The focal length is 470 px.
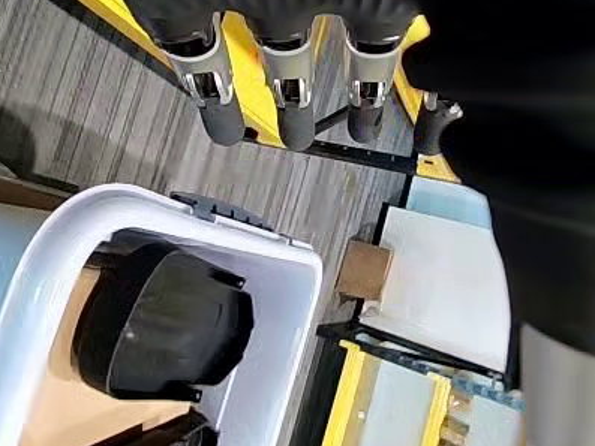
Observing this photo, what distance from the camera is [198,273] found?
432 mm

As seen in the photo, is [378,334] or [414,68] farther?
[378,334]

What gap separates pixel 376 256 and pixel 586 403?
1400mm

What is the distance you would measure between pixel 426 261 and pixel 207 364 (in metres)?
1.18

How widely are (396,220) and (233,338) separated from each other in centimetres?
115.7

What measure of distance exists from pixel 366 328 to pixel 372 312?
0.198 ft

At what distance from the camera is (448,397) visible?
4.785 feet

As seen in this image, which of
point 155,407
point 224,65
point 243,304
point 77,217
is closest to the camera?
point 224,65

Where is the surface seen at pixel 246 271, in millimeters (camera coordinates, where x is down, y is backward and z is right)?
(57, -548, -59)

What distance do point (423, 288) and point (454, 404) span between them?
1.291ft

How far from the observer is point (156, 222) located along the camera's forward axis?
0.953 ft

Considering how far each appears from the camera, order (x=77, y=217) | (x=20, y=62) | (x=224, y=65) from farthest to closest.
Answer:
(x=20, y=62) > (x=77, y=217) > (x=224, y=65)

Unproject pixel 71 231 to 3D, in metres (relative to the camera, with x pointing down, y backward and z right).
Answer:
(0.004, -0.249, -0.116)

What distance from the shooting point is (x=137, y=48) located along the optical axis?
714 mm

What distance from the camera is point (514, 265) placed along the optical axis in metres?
0.06

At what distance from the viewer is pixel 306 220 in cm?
123.6

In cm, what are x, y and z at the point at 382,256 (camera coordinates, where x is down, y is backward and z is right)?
(10.5, -143.6, 26.5)

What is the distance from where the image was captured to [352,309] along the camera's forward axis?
1608 millimetres

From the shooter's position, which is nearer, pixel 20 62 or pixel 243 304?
pixel 243 304

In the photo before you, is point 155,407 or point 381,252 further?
point 381,252

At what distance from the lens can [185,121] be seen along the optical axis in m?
0.82

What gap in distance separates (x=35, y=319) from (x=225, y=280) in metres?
0.22

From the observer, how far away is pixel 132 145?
0.75 meters
